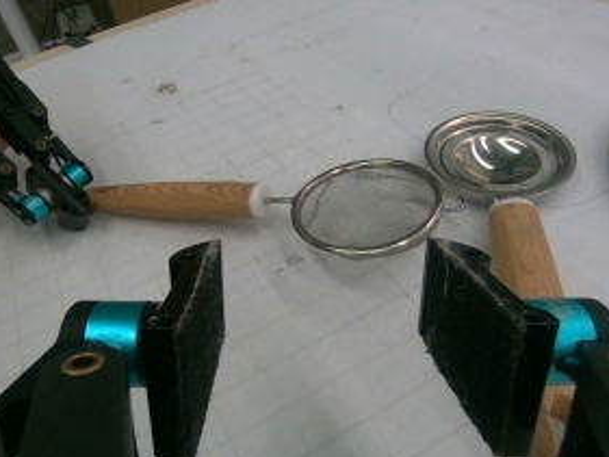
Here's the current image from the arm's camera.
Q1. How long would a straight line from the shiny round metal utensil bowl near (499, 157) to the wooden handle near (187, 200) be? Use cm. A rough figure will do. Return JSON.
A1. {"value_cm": 16}

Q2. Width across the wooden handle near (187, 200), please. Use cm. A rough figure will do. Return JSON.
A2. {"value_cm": 2}

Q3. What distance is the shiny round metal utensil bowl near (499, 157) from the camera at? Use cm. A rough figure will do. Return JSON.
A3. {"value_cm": 24}

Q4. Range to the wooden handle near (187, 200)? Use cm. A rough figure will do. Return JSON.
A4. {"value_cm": 25}

